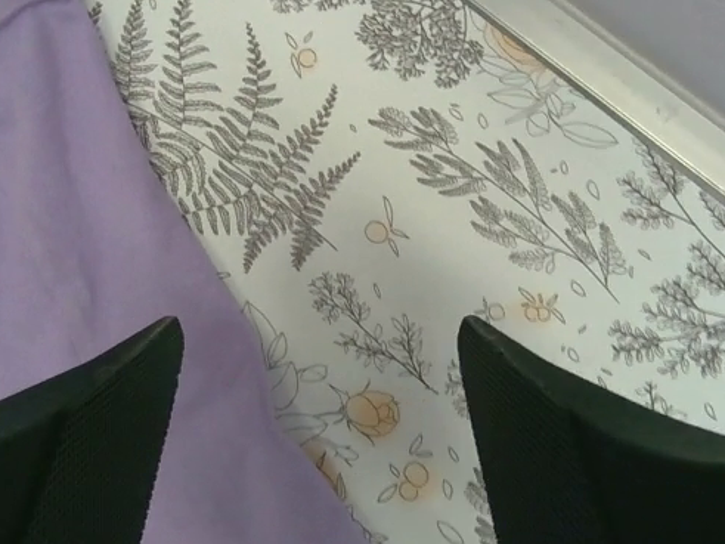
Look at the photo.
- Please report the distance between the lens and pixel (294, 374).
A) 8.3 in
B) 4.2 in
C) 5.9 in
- A
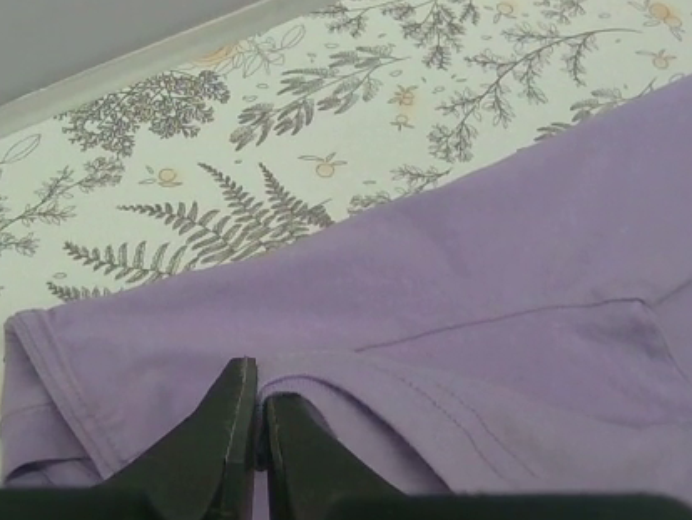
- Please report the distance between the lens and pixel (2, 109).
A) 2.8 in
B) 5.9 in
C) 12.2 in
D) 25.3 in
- C
